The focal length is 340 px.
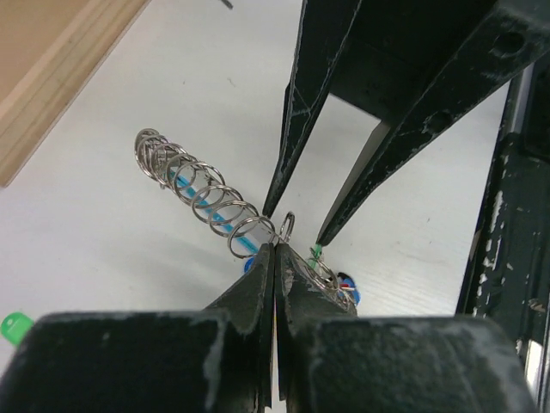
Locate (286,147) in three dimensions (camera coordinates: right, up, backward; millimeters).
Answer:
(3, 25, -145)

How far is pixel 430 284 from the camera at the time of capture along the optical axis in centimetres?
30.5

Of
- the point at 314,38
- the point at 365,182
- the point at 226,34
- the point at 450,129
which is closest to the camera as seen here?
the point at 314,38

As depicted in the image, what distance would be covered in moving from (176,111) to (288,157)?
0.288 meters

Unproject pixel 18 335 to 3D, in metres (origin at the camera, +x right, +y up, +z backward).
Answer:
(-0.233, -0.116, -0.295)

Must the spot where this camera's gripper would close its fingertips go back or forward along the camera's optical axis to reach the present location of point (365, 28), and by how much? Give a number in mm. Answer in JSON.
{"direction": "back", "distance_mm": 18}

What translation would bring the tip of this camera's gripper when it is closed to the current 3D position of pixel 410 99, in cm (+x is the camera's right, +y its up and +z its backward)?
(5.3, 6.1, 1.9)

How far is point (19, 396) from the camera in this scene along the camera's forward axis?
0.096 feet

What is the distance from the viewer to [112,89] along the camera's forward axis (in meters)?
0.407

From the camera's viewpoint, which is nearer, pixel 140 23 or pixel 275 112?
pixel 275 112

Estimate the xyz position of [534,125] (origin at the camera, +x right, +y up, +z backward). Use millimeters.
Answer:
(271, 86, -354)

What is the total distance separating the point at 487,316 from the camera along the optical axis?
11.43 inches

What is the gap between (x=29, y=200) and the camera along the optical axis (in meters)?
0.353

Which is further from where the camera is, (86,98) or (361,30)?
(86,98)

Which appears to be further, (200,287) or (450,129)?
(450,129)

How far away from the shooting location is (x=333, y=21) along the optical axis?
0.112 m

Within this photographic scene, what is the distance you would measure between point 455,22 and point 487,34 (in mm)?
17

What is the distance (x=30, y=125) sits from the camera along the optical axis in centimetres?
36.1

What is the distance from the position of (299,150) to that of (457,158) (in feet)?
0.904

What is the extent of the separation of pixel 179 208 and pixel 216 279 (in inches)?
3.31

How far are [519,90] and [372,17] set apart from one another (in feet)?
1.165

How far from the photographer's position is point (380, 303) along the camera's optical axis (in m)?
0.300

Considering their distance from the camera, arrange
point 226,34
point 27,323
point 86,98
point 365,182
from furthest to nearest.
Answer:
point 226,34 → point 86,98 → point 27,323 → point 365,182

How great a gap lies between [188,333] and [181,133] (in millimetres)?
372

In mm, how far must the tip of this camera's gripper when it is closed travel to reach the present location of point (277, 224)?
183

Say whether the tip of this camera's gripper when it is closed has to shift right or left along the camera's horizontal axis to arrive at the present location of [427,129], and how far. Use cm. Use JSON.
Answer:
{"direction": "right", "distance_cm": 5.8}

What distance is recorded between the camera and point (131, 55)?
0.427 meters
